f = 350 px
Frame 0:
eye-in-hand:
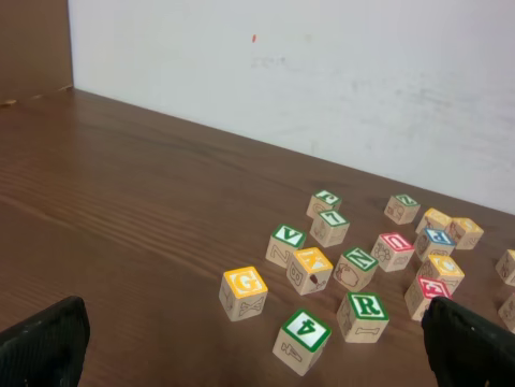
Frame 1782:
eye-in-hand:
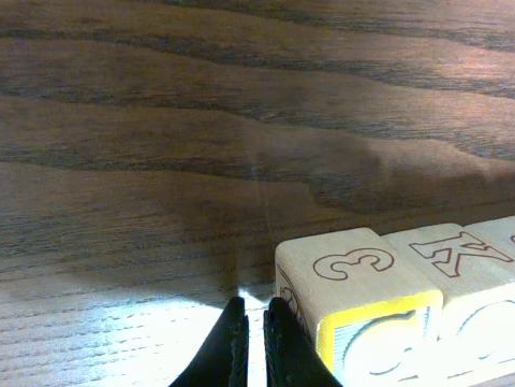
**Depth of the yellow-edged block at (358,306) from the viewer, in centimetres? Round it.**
7

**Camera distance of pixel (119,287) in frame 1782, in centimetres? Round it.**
9

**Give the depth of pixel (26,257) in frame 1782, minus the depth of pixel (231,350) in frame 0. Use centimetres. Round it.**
-19

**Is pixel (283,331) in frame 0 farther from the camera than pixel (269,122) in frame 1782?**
yep

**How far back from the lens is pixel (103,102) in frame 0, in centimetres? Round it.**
65

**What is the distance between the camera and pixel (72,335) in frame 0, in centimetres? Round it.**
9

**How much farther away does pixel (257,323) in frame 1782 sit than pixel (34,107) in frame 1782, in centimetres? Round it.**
3

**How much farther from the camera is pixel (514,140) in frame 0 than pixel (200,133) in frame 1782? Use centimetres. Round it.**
45

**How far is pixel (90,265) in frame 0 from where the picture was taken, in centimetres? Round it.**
31

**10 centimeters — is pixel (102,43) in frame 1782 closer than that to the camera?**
yep

